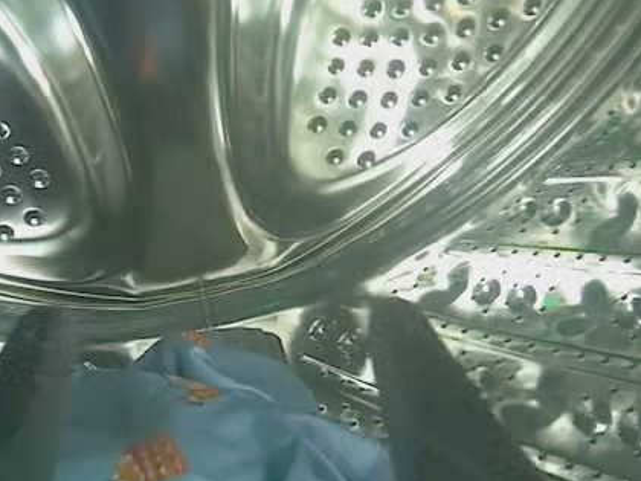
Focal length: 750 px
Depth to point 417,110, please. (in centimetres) 31.9 cm.
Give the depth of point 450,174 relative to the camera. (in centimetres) 32.9 cm.
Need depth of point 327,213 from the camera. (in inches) 13.0 in.
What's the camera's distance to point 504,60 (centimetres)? 31.1 cm.
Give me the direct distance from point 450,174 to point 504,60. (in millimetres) 52 mm.
